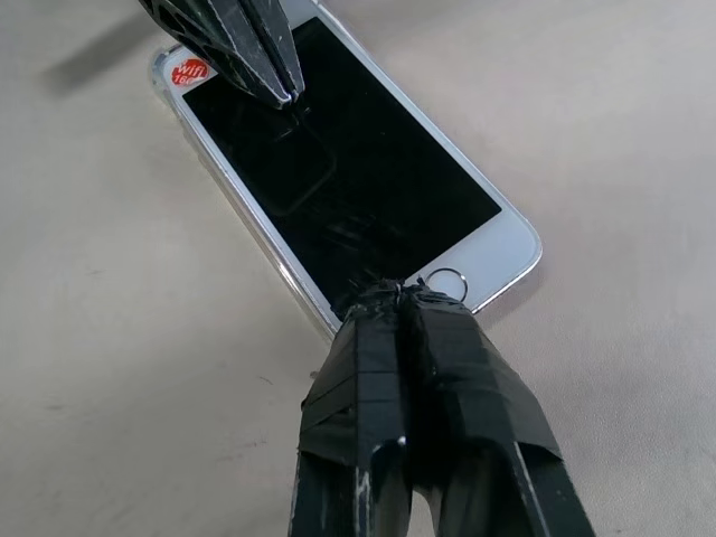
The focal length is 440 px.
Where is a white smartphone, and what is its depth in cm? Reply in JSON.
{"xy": [351, 190], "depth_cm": 11.4}
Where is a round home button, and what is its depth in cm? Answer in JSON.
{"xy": [445, 280], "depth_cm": 10.4}
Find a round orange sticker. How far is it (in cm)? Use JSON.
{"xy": [192, 69], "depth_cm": 12.8}
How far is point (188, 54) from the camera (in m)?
0.13
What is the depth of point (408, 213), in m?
0.11
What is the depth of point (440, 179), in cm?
11.3
